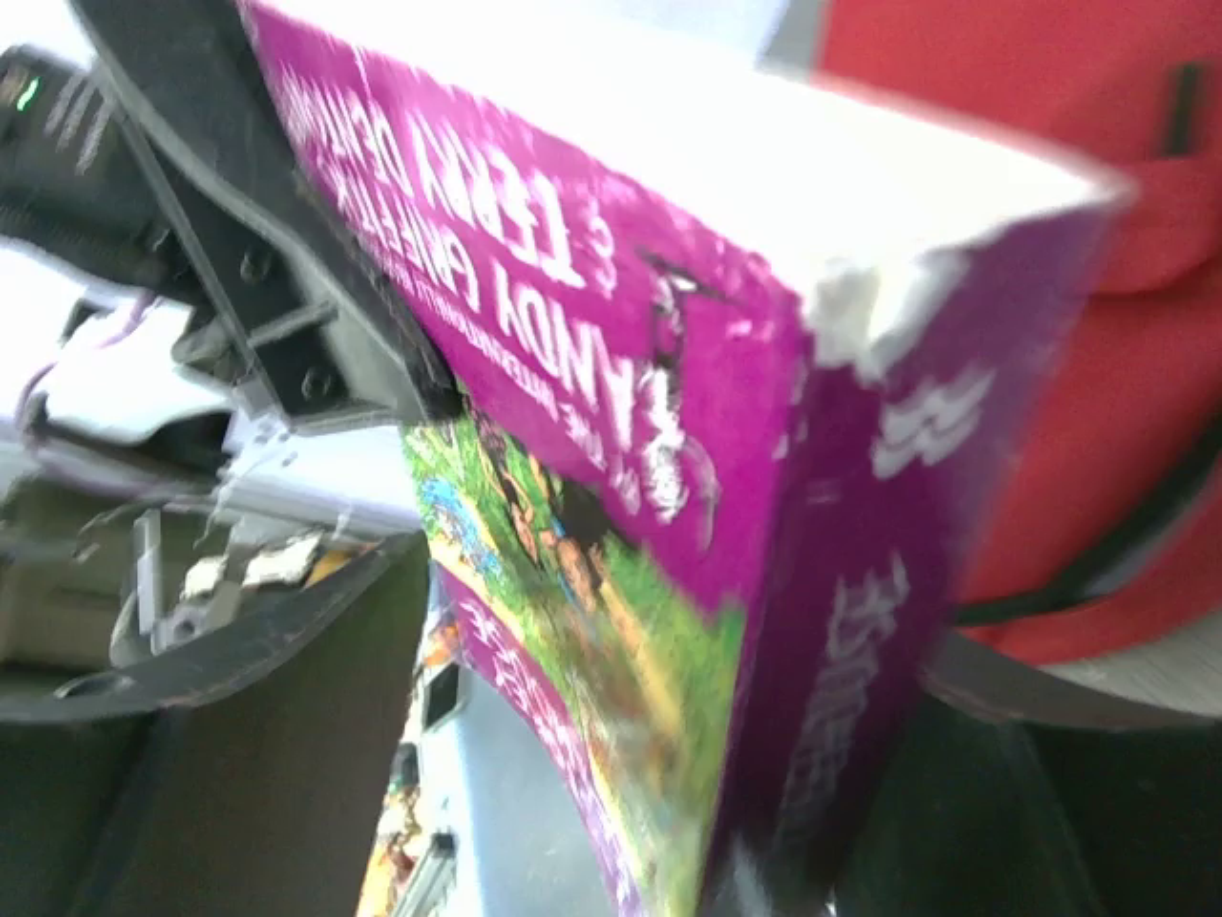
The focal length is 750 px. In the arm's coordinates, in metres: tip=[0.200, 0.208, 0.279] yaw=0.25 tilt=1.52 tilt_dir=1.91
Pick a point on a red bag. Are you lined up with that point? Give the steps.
Red bag: pixel (1117, 85)
Spot straight below the gripper: (599, 547)
Error right in the picture ≈ 0.082 m
Error up in the picture ≈ 0.229 m
Picture right, in the arm's axes = (cos(yaw), sin(yaw)) = (cos(0.25), sin(0.25)) = (0.969, 0.247)
Picture up, in the arm's axes = (-sin(yaw), cos(yaw)) = (-0.247, 0.969)
Move = error right × picture right + error up × picture up = 0.082 × (0.969, 0.247) + 0.229 × (-0.247, 0.969) = (0.023, 0.242) m
Target = tip + move = (0.200, 0.208) + (0.023, 0.242) = (0.223, 0.450) m
Length of the move = √(0.023² + 0.242²) = 0.243 m
Lined up (within 0.02 m)? 0.243 ≥ 0.02, so no
